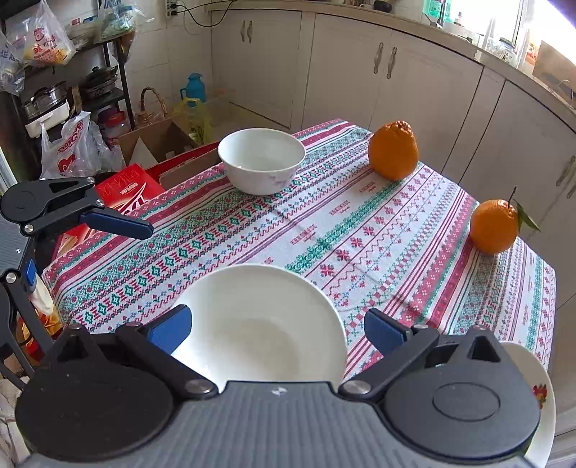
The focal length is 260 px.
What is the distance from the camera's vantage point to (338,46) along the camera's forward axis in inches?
35.44

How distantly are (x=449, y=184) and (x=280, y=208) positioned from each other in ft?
1.081

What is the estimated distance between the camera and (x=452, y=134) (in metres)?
0.790

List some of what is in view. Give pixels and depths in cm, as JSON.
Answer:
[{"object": "red box", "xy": [126, 191], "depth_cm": 54.6}]

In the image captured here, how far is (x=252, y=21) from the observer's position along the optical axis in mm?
1081

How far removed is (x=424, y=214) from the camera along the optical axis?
35.3 centimetres

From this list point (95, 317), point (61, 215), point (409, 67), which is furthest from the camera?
point (409, 67)

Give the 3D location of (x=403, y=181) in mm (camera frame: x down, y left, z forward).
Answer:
(-106, -204, 396)

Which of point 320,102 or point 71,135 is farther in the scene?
point 320,102

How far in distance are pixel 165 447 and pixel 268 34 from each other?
156.2 centimetres

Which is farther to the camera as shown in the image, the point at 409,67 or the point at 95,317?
the point at 409,67

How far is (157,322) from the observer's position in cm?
10.3

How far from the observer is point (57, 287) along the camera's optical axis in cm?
22.9

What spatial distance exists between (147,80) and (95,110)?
0.451 metres

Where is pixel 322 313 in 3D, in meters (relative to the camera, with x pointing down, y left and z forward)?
(0.041, -0.027, 0.160)

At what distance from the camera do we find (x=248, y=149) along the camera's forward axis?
1.158 feet

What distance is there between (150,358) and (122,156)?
1.138 metres

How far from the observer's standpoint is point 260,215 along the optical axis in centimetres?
31.9
